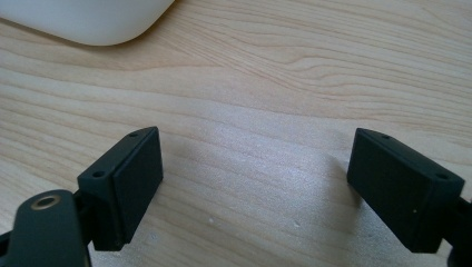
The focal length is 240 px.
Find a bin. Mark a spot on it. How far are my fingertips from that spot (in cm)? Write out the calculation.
Where the fingertips would meet: at (254, 147), depth: about 11.2 cm
Bin: at (88, 21), depth: about 12.4 cm
Forward = object depth - fingertip depth = 12.4 - 11.2 = 1.2 cm
Right of the fingertips: about -8.5 cm
Down from the fingertips: about -6.4 cm
Distance = sqrt(forward^2 + right^2 + down^2) = sqrt(1.2^2 + (-8.5)^2 + (-6.4)^2) = 10.7 cm
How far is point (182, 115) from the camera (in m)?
0.12
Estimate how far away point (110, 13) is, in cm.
12.4
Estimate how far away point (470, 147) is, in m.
0.11
